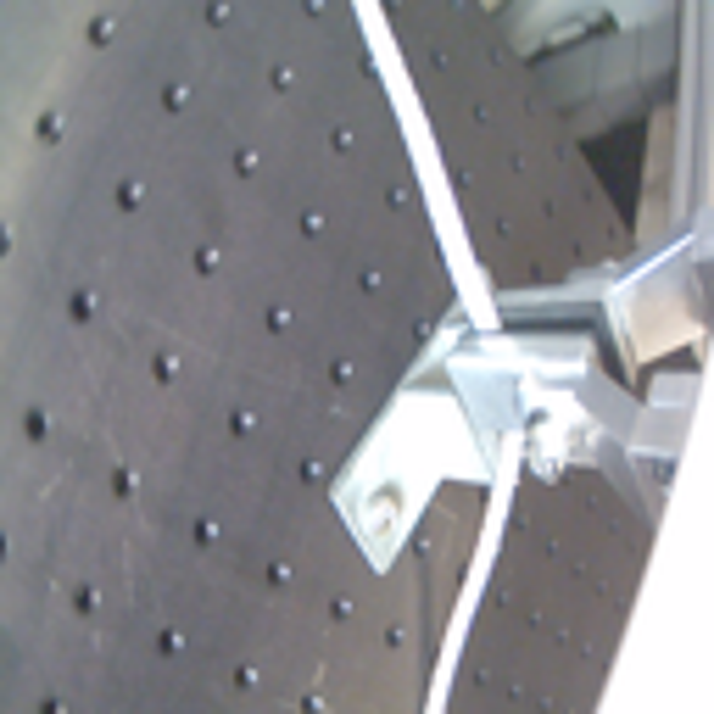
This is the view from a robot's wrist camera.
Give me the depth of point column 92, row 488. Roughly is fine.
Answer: 5in
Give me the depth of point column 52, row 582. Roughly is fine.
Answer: 5in
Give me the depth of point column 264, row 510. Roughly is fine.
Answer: 6in
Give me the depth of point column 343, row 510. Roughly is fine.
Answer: 7in
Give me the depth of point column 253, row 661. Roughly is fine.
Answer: 6in
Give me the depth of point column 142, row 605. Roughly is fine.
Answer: 5in
